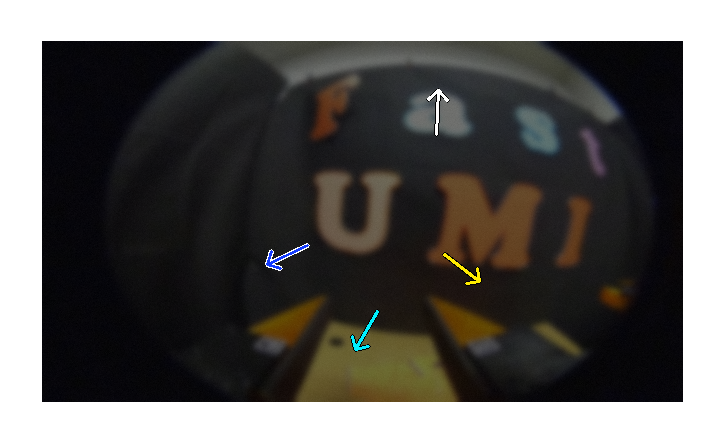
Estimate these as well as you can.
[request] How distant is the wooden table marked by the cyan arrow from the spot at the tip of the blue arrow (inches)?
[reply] 19.9 inches
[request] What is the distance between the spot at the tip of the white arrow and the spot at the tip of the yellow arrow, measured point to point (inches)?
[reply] 30.9 inches
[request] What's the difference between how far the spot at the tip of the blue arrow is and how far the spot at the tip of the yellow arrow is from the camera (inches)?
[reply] 7.2 inches
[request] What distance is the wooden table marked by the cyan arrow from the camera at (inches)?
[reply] 19.7 inches
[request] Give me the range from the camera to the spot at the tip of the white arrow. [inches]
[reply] 18.4 inches
